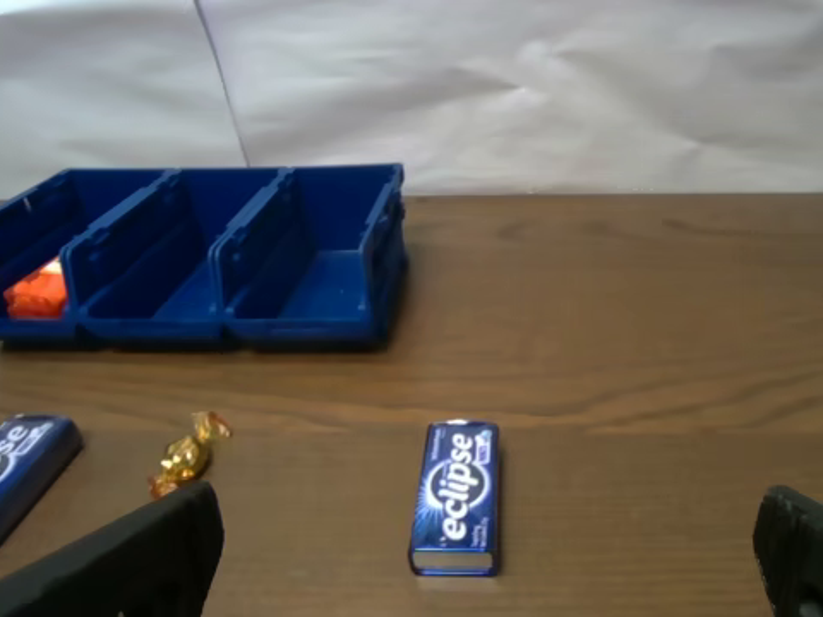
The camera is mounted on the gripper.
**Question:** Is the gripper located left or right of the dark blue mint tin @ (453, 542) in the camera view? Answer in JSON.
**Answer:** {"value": "right"}

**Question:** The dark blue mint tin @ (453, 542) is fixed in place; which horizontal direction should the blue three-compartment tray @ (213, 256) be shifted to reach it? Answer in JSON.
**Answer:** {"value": "right"}

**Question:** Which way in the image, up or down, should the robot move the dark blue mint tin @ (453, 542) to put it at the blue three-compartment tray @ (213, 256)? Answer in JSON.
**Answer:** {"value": "up"}

